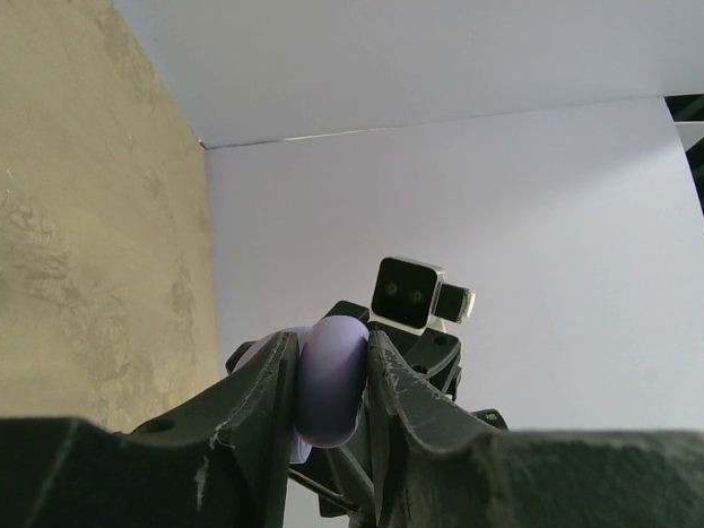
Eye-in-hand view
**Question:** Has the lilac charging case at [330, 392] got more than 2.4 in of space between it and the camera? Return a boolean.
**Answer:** true

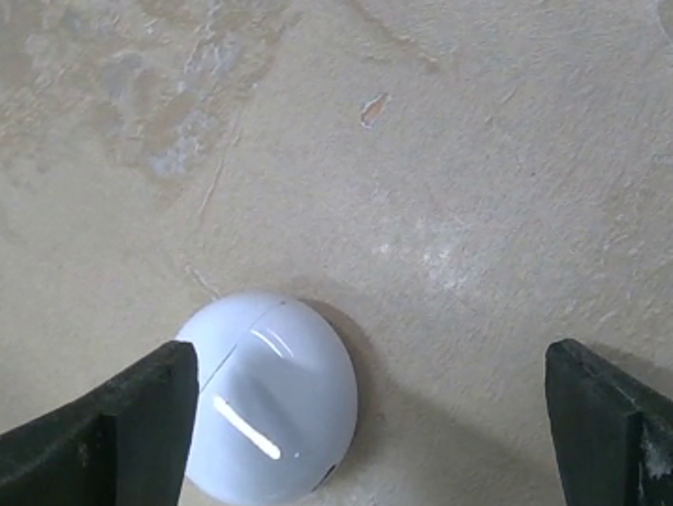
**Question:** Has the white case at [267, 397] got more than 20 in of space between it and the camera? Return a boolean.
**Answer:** false

